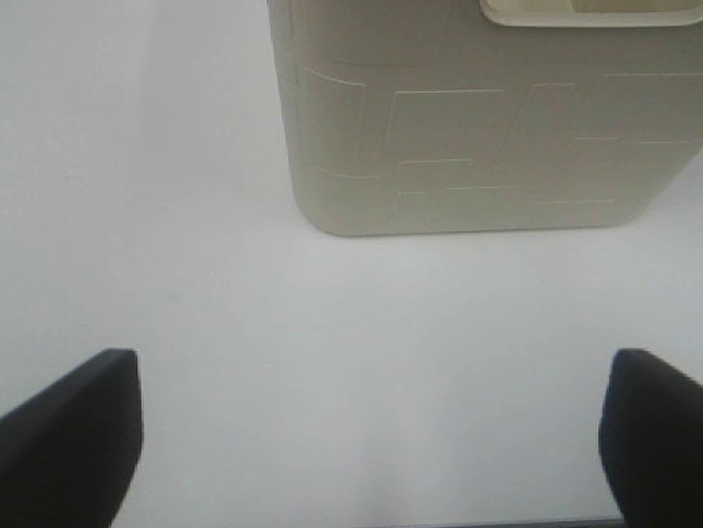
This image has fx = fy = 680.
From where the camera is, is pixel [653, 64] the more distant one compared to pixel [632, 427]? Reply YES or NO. YES
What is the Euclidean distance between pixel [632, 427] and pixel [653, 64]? Between pixel [632, 427] and pixel [653, 64], the distance is 0.211 m.
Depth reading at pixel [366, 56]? The estimated depth of pixel [366, 56] from the camera is 0.257 m.
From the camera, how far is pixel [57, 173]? The camera is separated from pixel [57, 173] by 0.404 m.
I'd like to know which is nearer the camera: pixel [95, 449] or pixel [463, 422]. From the camera's viewpoint, the closer of pixel [95, 449] and pixel [463, 422] is pixel [95, 449].
